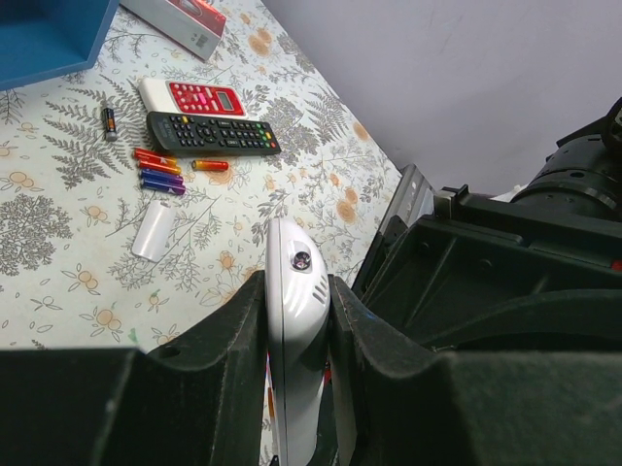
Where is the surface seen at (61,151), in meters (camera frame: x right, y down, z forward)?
(-0.213, -0.075, 0.333)

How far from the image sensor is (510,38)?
607 millimetres

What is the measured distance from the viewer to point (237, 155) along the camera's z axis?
469mm

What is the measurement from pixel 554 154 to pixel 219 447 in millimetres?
244

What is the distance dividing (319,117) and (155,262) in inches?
15.88

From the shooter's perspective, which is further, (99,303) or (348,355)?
(99,303)

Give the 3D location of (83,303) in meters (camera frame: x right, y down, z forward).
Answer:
(-0.173, 0.052, 0.296)

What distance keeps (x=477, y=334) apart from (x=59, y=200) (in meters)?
0.33

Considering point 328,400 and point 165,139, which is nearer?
point 165,139

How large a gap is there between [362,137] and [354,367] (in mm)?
691

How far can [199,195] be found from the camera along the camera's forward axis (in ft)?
1.35

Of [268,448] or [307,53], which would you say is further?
[307,53]

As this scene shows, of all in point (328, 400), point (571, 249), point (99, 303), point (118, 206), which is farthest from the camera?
point (328, 400)

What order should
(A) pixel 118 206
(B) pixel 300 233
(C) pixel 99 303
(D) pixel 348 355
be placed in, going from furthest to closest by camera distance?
(A) pixel 118 206 > (C) pixel 99 303 > (B) pixel 300 233 > (D) pixel 348 355

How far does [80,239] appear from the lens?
1.030 ft

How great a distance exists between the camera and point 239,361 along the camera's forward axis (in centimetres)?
7.5

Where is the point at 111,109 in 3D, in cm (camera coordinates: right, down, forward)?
(-18.9, -12.6, 37.2)

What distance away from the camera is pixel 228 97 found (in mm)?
486

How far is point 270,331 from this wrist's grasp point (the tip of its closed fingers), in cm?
4.3

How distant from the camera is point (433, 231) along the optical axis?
0.18 metres

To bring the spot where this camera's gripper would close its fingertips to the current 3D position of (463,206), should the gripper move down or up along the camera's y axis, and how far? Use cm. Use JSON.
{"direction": "up", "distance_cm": 3.2}

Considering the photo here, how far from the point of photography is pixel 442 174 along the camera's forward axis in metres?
0.78

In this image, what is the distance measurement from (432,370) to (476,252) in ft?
0.47

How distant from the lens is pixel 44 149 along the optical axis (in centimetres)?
32.4

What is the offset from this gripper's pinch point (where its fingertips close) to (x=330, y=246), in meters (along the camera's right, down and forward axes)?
(0.039, -0.005, 0.376)

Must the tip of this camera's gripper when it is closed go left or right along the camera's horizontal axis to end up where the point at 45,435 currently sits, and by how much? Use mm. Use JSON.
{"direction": "left", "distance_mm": 19}

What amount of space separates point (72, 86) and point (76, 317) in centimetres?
22.6
